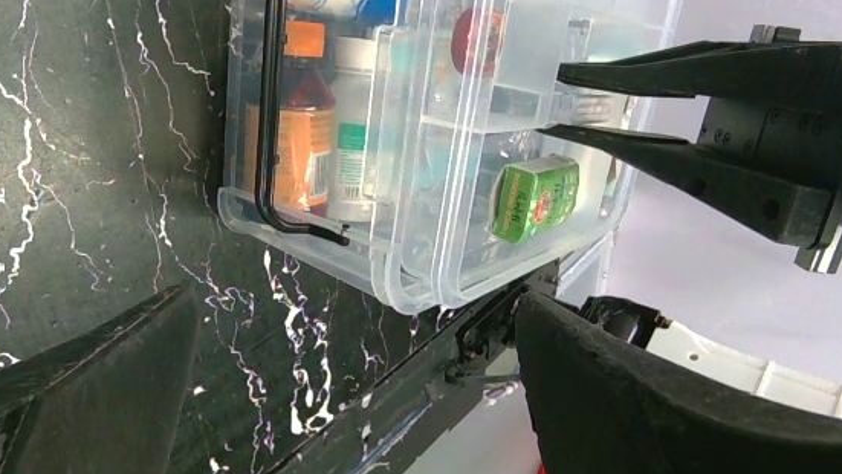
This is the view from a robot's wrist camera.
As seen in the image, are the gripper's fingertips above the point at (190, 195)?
No.
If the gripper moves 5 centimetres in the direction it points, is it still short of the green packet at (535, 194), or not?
Yes.
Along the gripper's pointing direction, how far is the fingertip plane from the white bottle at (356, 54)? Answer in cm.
16.7
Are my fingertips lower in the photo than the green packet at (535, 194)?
Yes.
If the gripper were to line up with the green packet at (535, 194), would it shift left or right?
right
